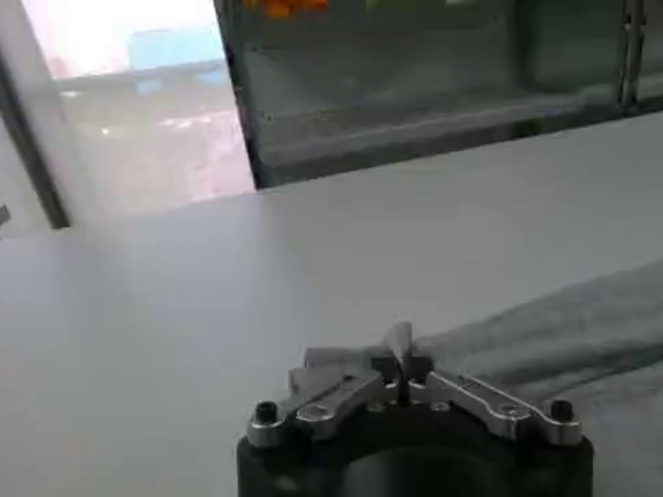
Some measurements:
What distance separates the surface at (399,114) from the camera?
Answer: Somewhere near 1.22 m.
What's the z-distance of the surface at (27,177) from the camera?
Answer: Maybe 1.56 m.
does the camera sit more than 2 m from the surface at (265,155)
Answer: no
